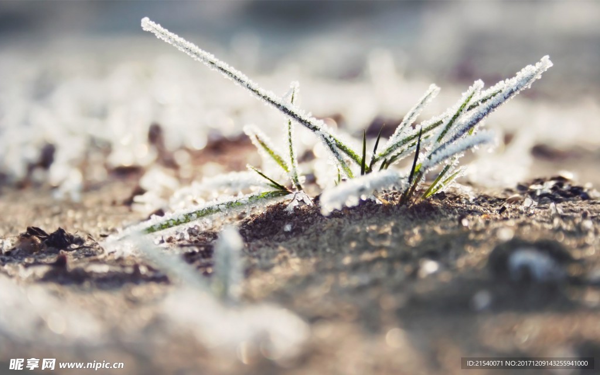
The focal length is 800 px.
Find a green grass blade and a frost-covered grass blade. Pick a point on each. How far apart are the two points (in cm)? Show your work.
Green grass blade: pixel (215, 209), depth ≈ 17.8 cm
Frost-covered grass blade: pixel (260, 94), depth ≈ 17.9 cm
Difference across the image ≈ 2.8 cm
Depth difference = 17.9 - 17.8 = 0.1 cm
Straight-line distance = sqrt(difference across the image^2 + depth difference^2) = sqrt(2.8^2 + 0.1^2) = 2.8 cm
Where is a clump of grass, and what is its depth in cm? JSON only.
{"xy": [348, 161], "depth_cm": 18.6}
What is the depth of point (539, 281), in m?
0.146
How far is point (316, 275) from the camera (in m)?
0.155
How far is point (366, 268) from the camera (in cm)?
15.5
